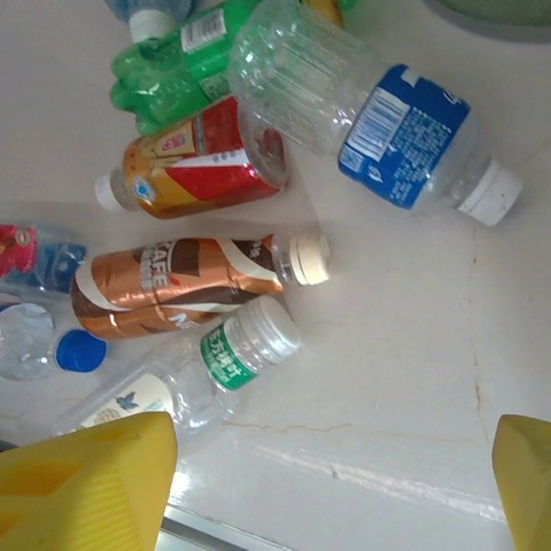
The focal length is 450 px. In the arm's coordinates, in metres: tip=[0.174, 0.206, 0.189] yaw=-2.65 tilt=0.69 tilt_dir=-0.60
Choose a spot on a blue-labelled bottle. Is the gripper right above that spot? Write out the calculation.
Blue-labelled bottle: at (378, 121)
Where the gripper would land: (444, 373)
Error right in the picture ≈ -0.019 m
Error up in the picture ≈ 0.124 m
Picture right, in the arm's axes = (cos(yaw), sin(yaw)) = (cos(-2.65), sin(-2.65)) = (-0.882, -0.472)
Picture up, in the arm's axes = (-sin(yaw), cos(yaw)) = (0.472, -0.882)
Move = error right × picture right + error up × picture up = -0.019 × (-0.882, -0.472) + 0.124 × (0.472, -0.882) = (0.075, -0.100) m
Target = tip + move = (0.174, 0.206) + (0.075, -0.100) = (0.249, 0.106) m
Length of the move = √(0.075² + (-0.100)²) = 0.125 m
Lined up (within 0.02 m)? 0.125 ≥ 0.02, so no
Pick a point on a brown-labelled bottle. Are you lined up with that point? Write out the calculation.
Brown-labelled bottle: at (184, 288)
Where the gripper would land: (444, 373)
Error right in the picture ≈ -0.144 m
Error up in the picture ≈ 0.049 m
Picture right, in the arm's axes = (cos(yaw), sin(yaw)) = (cos(-2.65), sin(-2.65)) = (-0.882, -0.472)
Picture up, in the arm's axes = (-sin(yaw), cos(yaw)) = (0.472, -0.882)
Move = error right × picture right + error up × picture up = -0.144 × (-0.882, -0.472) + 0.049 × (0.472, -0.882) = (0.150, 0.025) m
Target = tip + move = (0.174, 0.206) + (0.150, 0.025) = (0.324, 0.231) m
Length of the move = √(0.150² + 0.025²) = 0.152 m
Lined up (within 0.02 m)? 0.152 ≥ 0.02, so no
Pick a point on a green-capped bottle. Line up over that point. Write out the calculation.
Green-capped bottle: at (211, 367)
Where the gripper would land: (444, 373)
Error right in the picture ≈ -0.128 m
Error up in the picture ≈ 0.003 m
Picture right, in the arm's axes = (cos(yaw), sin(yaw)) = (cos(-2.65), sin(-2.65)) = (-0.882, -0.472)
Picture up, in the arm's axes = (-sin(yaw), cos(yaw)) = (0.472, -0.882)
Move = error right × picture right + error up × picture up = -0.128 × (-0.882, -0.472) + 0.003 × (0.472, -0.882) = (0.114, 0.058) m
Target = tip + move = (0.174, 0.206) + (0.114, 0.058) = (0.288, 0.264) m
Length of the move = √(0.114² + 0.058²) = 0.128 m
Already lined up (within 0.02 m)? 0.128 ≥ 0.02, so no
